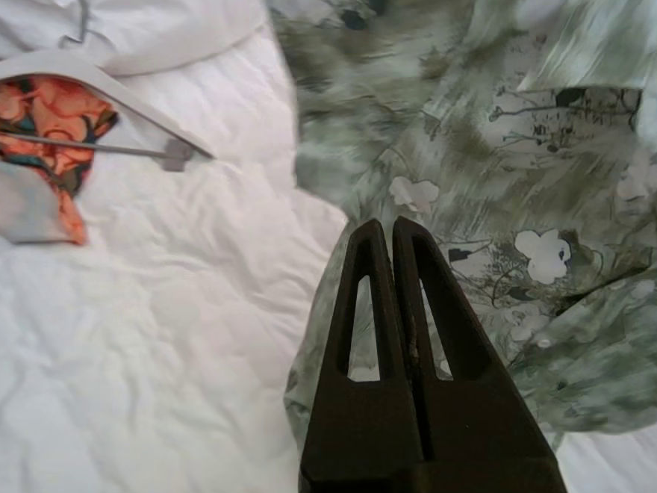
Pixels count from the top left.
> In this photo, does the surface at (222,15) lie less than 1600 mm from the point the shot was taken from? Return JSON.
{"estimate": true}
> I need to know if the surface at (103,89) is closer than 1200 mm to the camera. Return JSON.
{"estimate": true}
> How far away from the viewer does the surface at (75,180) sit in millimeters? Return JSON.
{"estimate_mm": 670}
